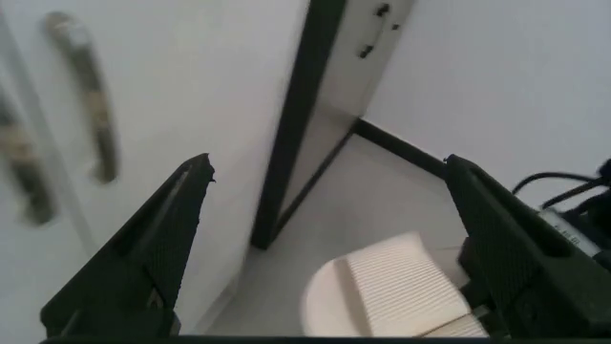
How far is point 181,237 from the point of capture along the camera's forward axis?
9.8 cm

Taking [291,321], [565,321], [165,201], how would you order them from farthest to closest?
[291,321] > [165,201] > [565,321]

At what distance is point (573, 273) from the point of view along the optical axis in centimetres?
7.2

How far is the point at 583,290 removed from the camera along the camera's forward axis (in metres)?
0.068

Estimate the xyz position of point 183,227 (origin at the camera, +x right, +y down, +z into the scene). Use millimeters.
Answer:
(-39, 17, 100)

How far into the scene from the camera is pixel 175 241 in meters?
0.093

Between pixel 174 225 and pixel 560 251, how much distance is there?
4.20 inches

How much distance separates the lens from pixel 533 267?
7.6cm

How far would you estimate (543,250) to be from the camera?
0.083 meters

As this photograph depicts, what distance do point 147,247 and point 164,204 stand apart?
18mm

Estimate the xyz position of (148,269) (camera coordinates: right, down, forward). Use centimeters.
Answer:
(-3.9, 2.4, 7.8)

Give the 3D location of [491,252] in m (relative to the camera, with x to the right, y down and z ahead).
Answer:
(0.058, 0.024, 0.095)

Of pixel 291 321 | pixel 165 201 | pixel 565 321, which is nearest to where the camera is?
pixel 565 321

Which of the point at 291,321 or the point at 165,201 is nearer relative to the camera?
the point at 165,201

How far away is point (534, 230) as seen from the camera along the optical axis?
8.7 cm

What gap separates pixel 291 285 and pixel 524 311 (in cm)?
74.5

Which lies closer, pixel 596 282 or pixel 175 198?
pixel 596 282

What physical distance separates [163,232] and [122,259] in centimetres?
1.3

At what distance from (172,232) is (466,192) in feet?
0.322

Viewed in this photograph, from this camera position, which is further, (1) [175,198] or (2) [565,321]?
(1) [175,198]

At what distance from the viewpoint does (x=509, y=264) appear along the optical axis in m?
0.086

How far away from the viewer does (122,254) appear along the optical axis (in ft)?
0.256

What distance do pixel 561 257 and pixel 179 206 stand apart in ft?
0.348
